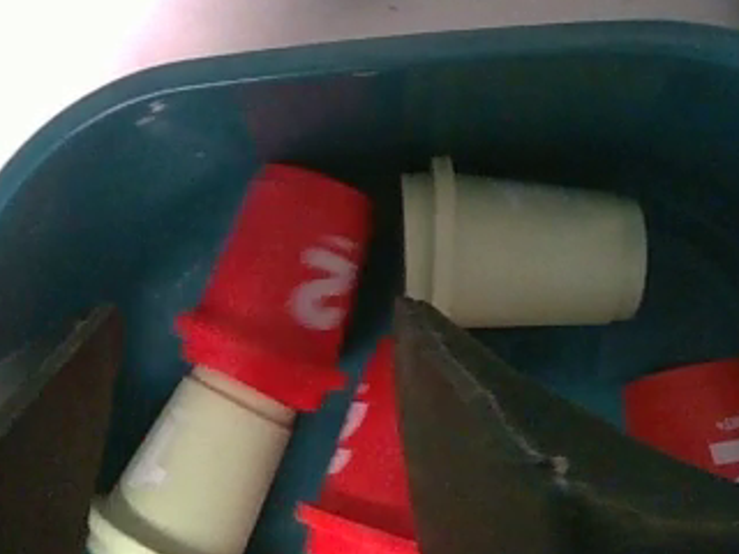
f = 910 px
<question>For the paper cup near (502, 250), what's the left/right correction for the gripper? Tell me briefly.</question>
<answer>Looks like 2.0in to the right.</answer>
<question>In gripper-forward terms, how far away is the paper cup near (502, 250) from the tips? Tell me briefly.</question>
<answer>Around 0.7in to go.</answer>
